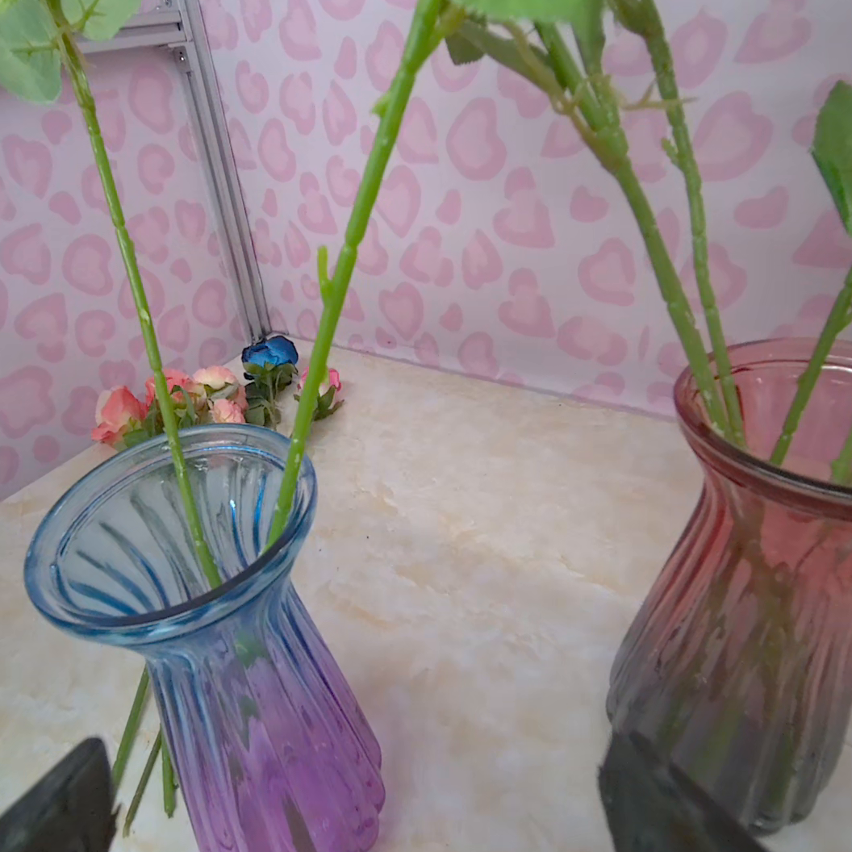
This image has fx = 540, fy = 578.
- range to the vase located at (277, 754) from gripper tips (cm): 14.6
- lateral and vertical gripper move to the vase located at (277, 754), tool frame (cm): 3.3 left, 11.4 down
